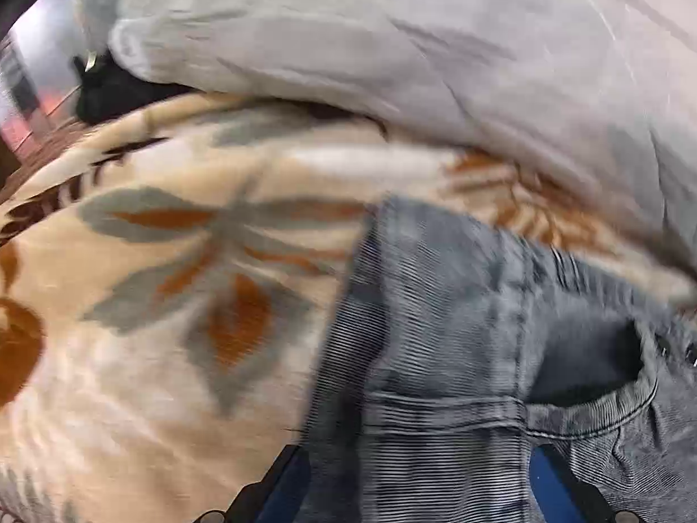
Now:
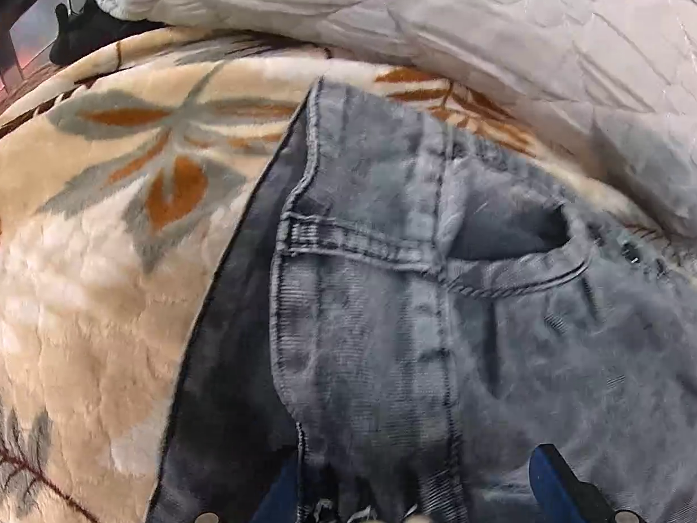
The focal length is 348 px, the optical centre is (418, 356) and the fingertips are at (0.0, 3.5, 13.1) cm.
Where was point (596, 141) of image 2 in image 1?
[665, 233]
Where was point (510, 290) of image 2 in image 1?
[585, 434]
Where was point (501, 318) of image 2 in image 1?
[575, 460]
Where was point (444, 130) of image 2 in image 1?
[523, 252]
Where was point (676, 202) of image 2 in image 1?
out of view
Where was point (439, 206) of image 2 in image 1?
[521, 349]
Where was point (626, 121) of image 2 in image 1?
out of view
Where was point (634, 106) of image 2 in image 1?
out of view
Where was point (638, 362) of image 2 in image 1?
[690, 463]
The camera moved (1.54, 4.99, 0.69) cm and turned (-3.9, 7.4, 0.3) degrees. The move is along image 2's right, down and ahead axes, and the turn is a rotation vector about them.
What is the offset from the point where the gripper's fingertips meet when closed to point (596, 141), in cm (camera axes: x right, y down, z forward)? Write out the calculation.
Match in image 1: (665, 233)
Lens distortion: too large to triangulate
Depth ≈ 17.0 cm
Right of the camera ≈ 11.5 cm
Down from the camera ≈ -13.8 cm
From the fingertips = (right, down, depth) - fingertips = (11.5, -13.8, 17.0) - (0.0, 3.5, 13.1) = (11.5, -17.3, 3.9) cm
Between the fingers? no
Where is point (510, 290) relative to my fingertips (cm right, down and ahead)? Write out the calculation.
Match in image 1: (585, 434)
Lens distortion: too large to triangulate
Depth ≈ 14.0 cm
Right of the camera ≈ 3.8 cm
Down from the camera ≈ -2.8 cm
From the fingertips = (right, down, depth) - fingertips = (3.8, -2.8, 14.0) - (0.0, 3.5, 13.1) = (3.8, -6.3, 0.9) cm
Between the fingers? no
